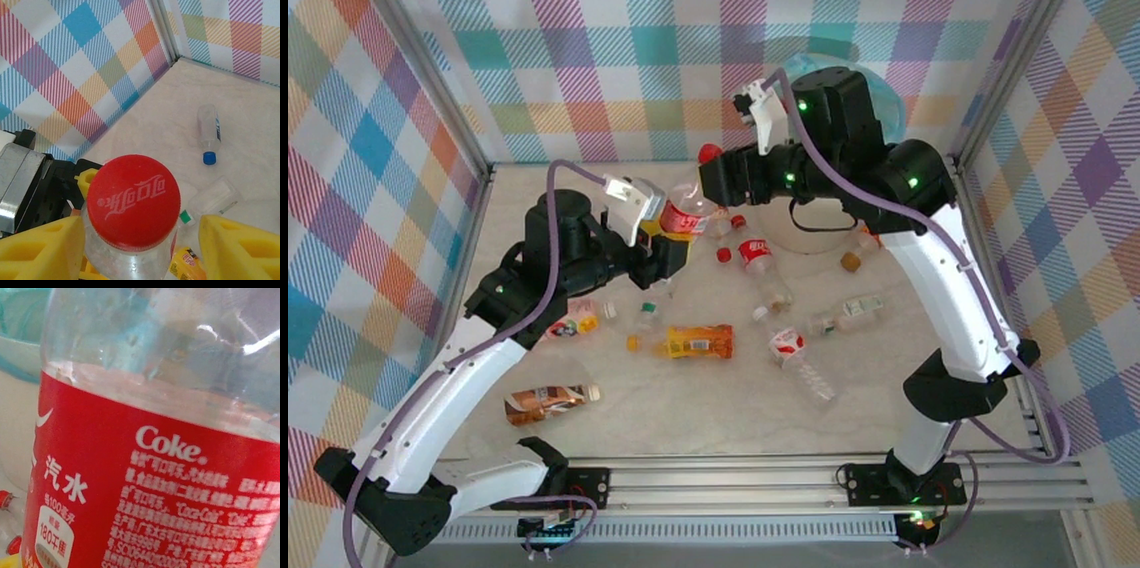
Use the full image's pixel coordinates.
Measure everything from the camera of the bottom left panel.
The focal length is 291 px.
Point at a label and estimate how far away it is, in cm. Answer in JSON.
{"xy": [173, 504], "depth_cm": 4.7}
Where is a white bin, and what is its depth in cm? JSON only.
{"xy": [3, 407], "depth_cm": 39.4}
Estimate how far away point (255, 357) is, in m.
0.048
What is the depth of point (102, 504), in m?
0.050
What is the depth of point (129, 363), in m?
0.050
